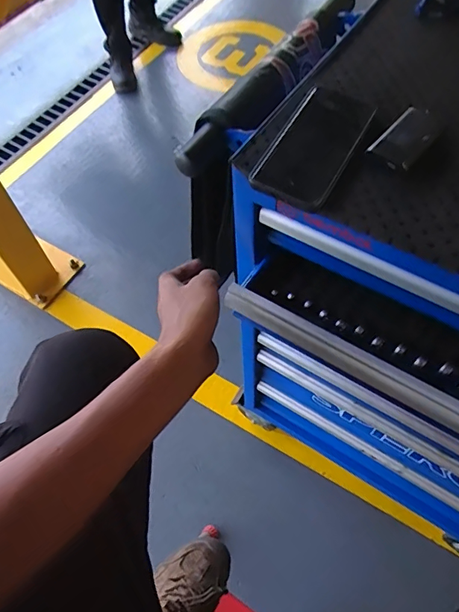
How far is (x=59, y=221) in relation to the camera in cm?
187.9

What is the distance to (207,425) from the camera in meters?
1.316

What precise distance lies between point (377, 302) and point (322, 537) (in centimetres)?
87.5

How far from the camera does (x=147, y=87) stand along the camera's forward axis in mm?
2597

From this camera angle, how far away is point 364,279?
0.525m

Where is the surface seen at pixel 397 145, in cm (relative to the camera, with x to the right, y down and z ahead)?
(18.0, -17.2, 49.4)

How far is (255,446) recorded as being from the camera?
51.83 inches

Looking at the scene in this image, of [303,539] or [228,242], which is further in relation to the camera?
[303,539]

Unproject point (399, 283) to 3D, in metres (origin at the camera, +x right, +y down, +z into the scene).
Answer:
(0.178, -0.024, 0.483)

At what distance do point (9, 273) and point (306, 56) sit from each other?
1.475m

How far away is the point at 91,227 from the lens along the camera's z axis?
1.856 metres

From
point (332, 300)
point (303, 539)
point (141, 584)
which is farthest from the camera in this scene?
point (303, 539)

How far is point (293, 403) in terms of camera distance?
1004mm

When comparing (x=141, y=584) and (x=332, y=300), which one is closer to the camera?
(x=141, y=584)

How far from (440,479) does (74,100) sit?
253.9cm

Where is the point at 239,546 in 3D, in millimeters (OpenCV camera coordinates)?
(27, 643, 1211)

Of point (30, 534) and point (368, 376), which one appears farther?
point (368, 376)

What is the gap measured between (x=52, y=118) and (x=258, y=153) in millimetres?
2246

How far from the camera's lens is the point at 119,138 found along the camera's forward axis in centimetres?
219.7

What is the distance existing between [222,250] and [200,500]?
0.807 metres

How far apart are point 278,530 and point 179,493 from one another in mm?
288

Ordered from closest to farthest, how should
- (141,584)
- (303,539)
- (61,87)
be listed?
(141,584) < (303,539) < (61,87)

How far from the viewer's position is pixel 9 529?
1.105ft
